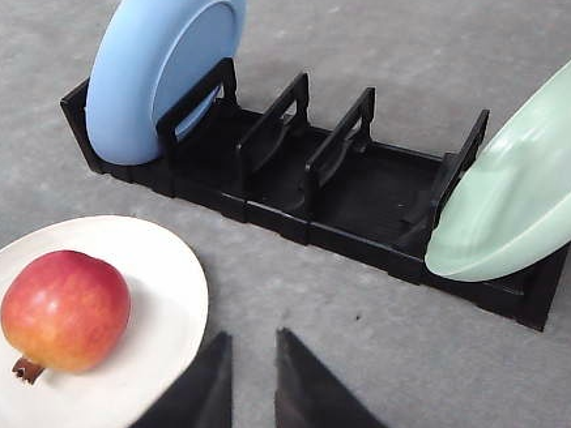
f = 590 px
I want to know how far the fruit at pixel (65, 311) is from the camera. Answer: 14.1 inches
is the camera less than 10 inches away from pixel (528, 73) Answer: No
checking depth order, the plate at pixel (137, 277) or pixel (76, 175) nearer the camera? Answer: The plate at pixel (137, 277)
Pixel (0, 402) is how far from the camera? Answer: 15.1 inches
Is pixel (331, 418) at less than 7 inches from the camera? Answer: Yes
Find the distance between pixel (331, 418) and the plate at pixel (137, 277). Answer: 14.9 inches
How far away from the viewer does pixel (188, 52) sit? Answer: 17.9 inches
